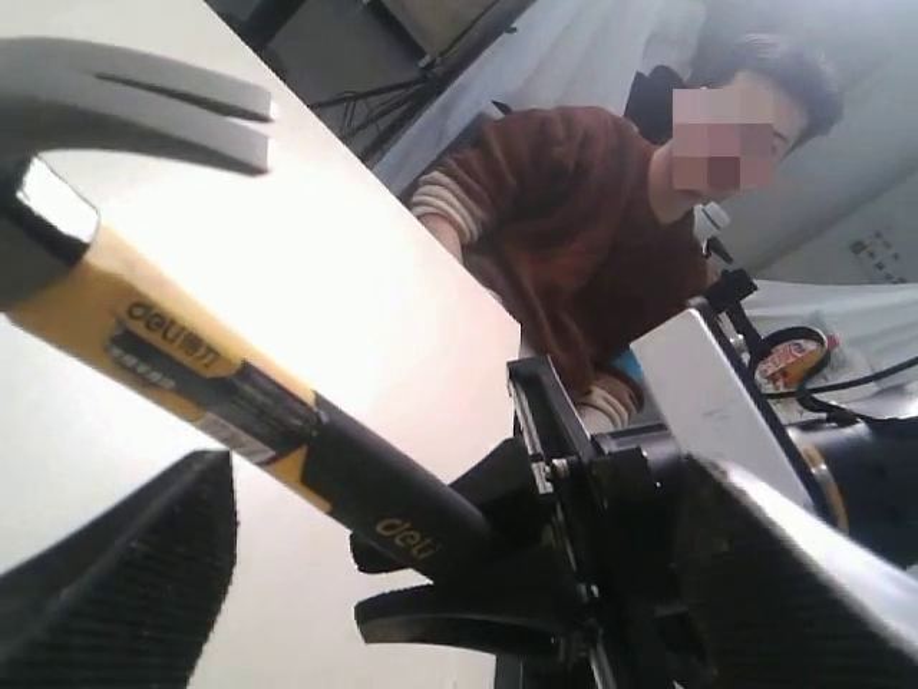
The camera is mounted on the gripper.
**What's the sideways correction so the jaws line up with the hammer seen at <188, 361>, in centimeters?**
Left: 6.0 centimeters.

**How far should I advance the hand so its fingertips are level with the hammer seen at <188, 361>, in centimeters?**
3.9 centimeters.

